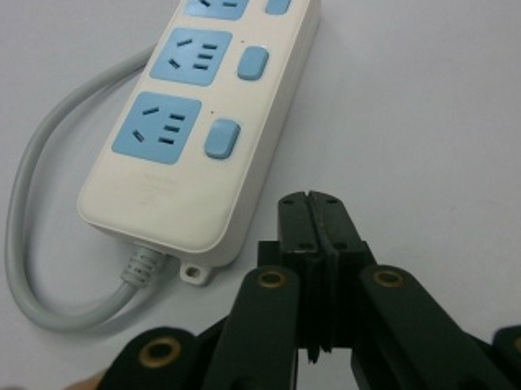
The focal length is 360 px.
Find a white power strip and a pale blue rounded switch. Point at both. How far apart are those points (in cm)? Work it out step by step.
White power strip: at (171, 190), depth ≈ 14.7 cm
Pale blue rounded switch: at (221, 138), depth ≈ 15.1 cm
Gap across the image ≈ 3.0 cm
Depth gap = 15.1 - 14.7 = 0.4 cm
Distance = √(gap across the image² + depth gap²) = √(3.0² + 0.4²) = 3.0 cm
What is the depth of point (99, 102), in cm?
21.2
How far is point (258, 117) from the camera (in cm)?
15.6
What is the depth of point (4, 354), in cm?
16.0
